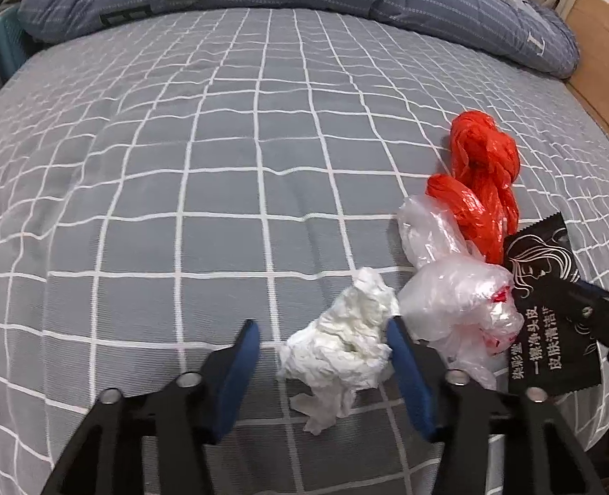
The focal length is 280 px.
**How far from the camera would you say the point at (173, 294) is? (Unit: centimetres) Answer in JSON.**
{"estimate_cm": 12.8}

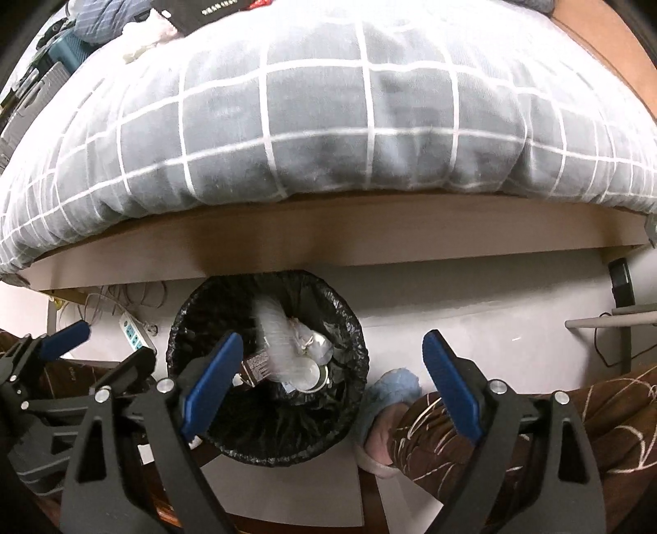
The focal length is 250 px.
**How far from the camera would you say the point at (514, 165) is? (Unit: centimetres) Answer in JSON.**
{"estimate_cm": 11.7}

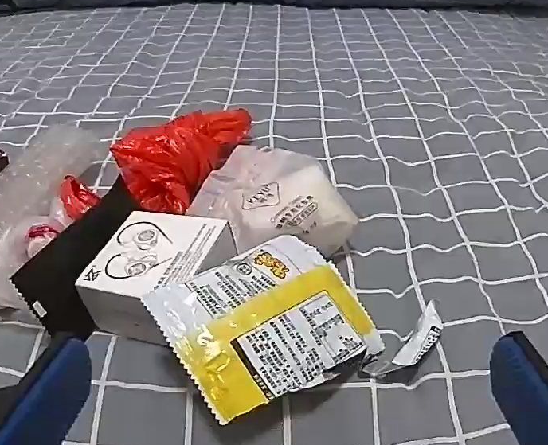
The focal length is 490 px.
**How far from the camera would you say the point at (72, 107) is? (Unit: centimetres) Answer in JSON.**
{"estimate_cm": 51.0}

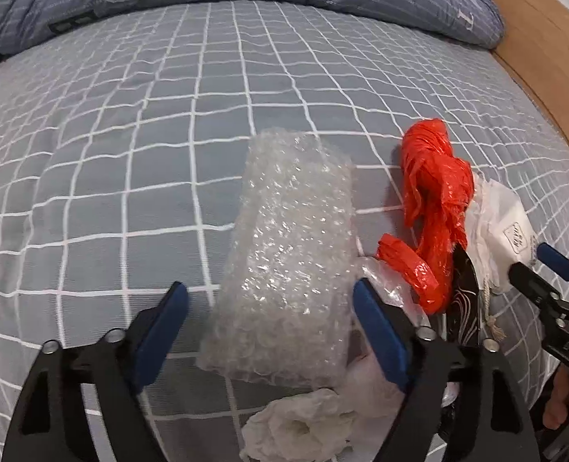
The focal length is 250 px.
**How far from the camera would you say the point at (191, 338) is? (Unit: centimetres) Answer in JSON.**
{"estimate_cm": 12.0}

